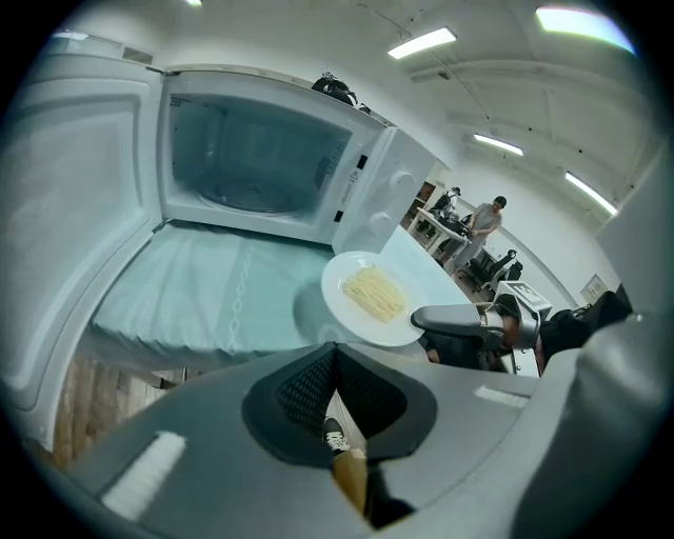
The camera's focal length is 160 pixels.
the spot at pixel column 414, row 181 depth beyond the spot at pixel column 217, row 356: 9.3 cm
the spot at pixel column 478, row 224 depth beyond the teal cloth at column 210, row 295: 182.3 cm
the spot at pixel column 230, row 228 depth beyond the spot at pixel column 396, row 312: 7.4 cm
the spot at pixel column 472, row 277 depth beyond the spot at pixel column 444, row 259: 58.9 cm
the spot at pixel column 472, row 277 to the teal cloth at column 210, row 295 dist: 418.9 cm
